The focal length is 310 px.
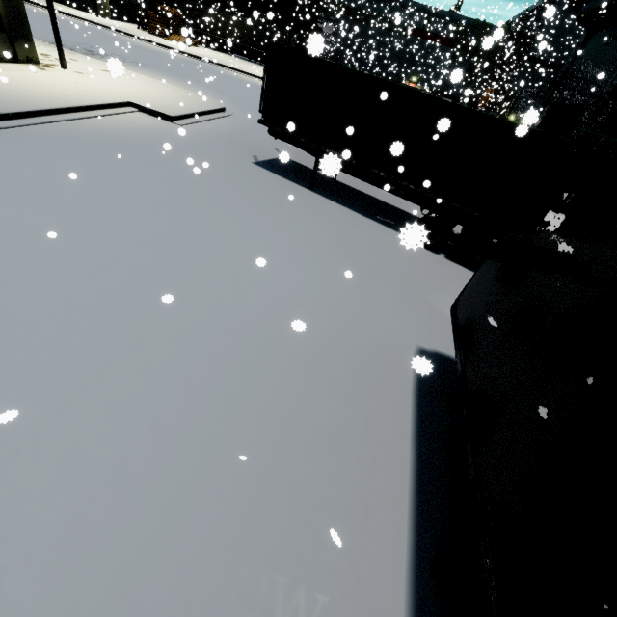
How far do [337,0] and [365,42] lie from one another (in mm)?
6690

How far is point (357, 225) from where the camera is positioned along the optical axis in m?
9.77

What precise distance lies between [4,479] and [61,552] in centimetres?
99

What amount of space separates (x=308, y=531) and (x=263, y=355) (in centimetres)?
248

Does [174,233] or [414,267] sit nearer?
[174,233]

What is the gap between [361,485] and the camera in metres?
3.88

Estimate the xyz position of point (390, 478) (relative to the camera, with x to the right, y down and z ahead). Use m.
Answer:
(1.08, 2.23, 4.04)

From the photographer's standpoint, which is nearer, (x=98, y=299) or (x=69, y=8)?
(x=98, y=299)

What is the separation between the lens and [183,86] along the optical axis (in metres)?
19.1

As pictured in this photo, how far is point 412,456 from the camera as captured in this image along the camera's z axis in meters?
4.32

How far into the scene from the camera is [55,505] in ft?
10.00

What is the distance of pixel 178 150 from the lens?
10.9 meters

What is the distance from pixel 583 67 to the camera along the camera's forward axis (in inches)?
719

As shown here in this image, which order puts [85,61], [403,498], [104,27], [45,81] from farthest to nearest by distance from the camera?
1. [104,27]
2. [85,61]
3. [45,81]
4. [403,498]

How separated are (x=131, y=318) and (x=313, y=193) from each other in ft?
26.0

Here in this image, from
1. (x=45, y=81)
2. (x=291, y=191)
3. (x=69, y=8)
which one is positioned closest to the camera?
(x=291, y=191)

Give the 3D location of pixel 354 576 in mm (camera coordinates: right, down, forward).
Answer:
(471, 2764, 3176)

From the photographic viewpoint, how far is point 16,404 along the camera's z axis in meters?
3.64

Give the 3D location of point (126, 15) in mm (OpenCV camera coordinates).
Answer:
(-21887, -35240, 37156)

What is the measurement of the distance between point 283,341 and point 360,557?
10.1 ft

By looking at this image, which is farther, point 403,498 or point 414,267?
point 414,267

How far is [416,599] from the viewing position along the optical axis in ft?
10.4

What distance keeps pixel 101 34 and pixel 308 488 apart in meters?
39.8
